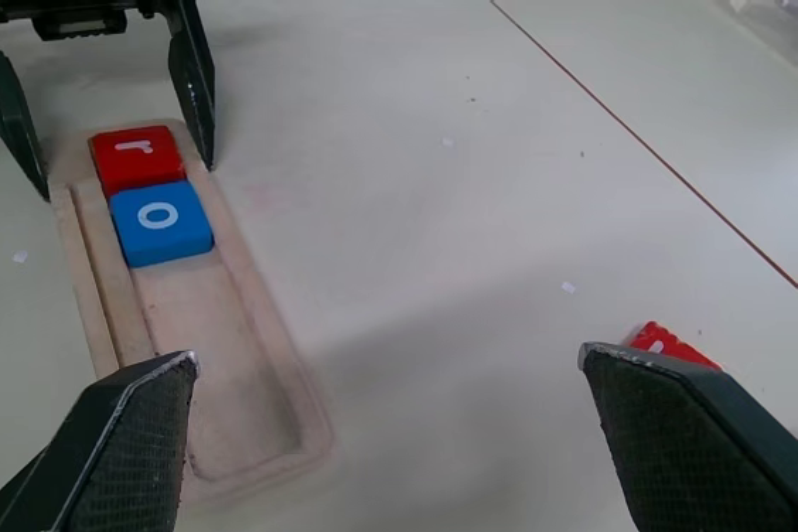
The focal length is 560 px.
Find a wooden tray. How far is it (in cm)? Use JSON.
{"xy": [258, 428], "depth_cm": 17.7}
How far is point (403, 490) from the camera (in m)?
0.173
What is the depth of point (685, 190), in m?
0.272
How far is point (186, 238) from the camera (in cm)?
20.6
